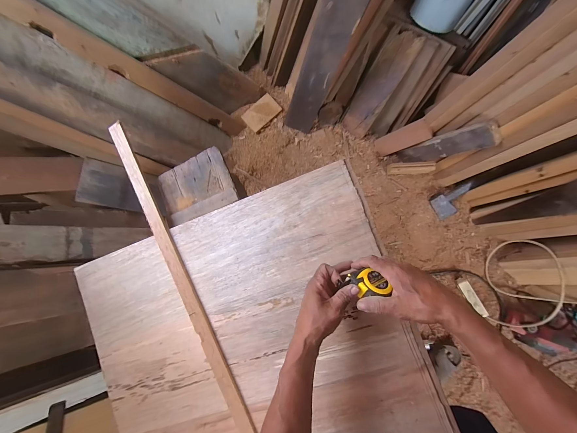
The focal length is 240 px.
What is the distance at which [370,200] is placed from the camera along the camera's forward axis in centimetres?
110.9

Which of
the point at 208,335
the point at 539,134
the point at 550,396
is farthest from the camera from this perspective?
the point at 539,134

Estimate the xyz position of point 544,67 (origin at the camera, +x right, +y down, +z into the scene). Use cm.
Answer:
(62.7, -36.5, 59.4)

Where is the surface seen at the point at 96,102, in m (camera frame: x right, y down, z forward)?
(-0.580, -0.343, 0.733)

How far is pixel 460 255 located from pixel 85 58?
5.061ft

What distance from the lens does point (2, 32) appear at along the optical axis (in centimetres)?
60.6

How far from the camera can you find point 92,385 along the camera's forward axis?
0.662m

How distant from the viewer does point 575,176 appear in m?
0.678

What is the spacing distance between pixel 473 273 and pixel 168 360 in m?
1.199

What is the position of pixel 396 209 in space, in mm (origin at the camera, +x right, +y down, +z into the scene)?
(498, -31, 1114)

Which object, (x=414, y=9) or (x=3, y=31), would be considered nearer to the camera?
(x=3, y=31)

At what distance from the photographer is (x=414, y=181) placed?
43.25 inches

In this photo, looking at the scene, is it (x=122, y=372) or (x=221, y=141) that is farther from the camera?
(x=221, y=141)

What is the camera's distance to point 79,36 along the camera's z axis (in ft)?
2.249

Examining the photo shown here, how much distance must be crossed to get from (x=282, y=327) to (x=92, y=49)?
0.943m

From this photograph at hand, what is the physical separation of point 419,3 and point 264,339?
46.40 inches

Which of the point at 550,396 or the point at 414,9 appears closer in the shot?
the point at 550,396

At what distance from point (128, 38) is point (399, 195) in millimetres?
1167

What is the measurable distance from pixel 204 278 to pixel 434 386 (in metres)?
0.515

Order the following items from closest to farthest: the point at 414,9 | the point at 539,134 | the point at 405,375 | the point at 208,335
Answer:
1. the point at 405,375
2. the point at 208,335
3. the point at 539,134
4. the point at 414,9

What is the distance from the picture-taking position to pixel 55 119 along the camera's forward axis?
2.211 feet

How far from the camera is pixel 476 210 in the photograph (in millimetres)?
1035

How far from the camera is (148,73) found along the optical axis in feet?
2.734
